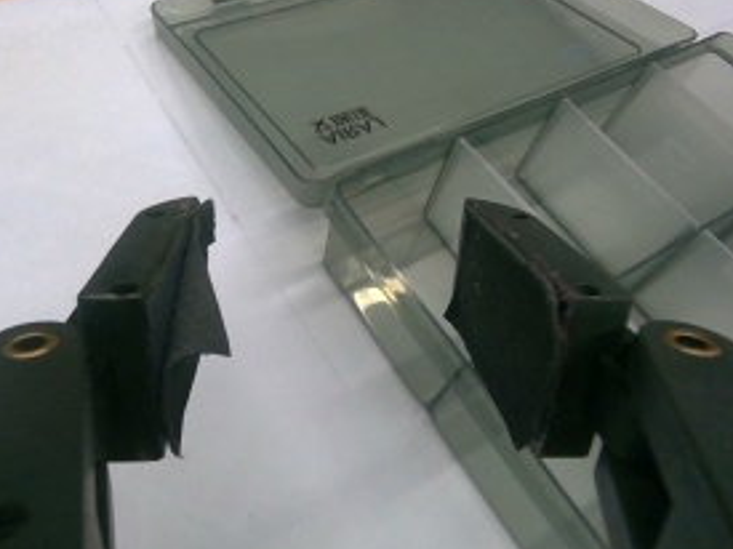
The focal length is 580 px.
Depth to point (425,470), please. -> Around 17.5 centimetres.
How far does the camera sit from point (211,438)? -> Around 16.6 centimetres.
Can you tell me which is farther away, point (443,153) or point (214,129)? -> Point (214,129).
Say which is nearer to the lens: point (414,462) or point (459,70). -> Point (414,462).
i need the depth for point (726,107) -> Around 26.5 centimetres.
